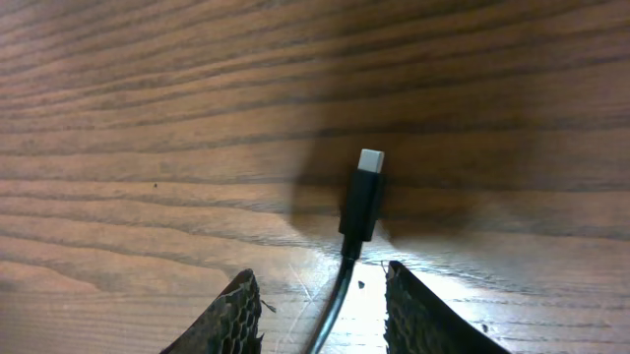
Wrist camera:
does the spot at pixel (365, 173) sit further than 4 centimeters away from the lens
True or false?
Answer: true
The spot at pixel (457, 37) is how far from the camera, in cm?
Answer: 9.4 centimeters
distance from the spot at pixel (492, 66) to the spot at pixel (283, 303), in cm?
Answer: 11.1 centimeters
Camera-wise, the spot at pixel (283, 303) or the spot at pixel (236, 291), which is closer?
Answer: the spot at pixel (236, 291)
